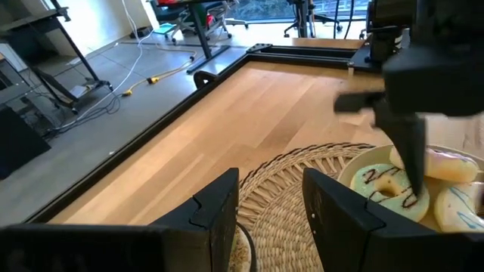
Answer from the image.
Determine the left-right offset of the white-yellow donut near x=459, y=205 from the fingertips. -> 0.180 metres to the right
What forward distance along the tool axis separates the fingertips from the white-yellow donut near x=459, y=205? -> approximately 0.086 metres
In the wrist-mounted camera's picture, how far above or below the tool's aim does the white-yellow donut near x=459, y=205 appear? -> 0.073 metres down
